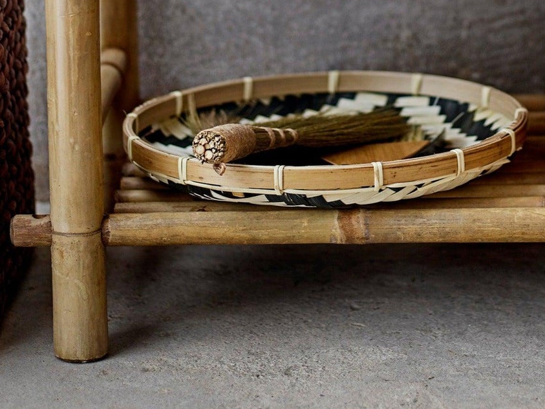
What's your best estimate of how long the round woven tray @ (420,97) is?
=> Measured end to end, the round woven tray @ (420,97) is approximately 0.34 m.
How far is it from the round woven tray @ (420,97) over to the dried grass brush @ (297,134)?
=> The round woven tray @ (420,97) and the dried grass brush @ (297,134) sit about 0.18 m from each other.
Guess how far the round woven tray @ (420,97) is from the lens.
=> Judging by eye, the round woven tray @ (420,97) is 1.61 m from the camera.
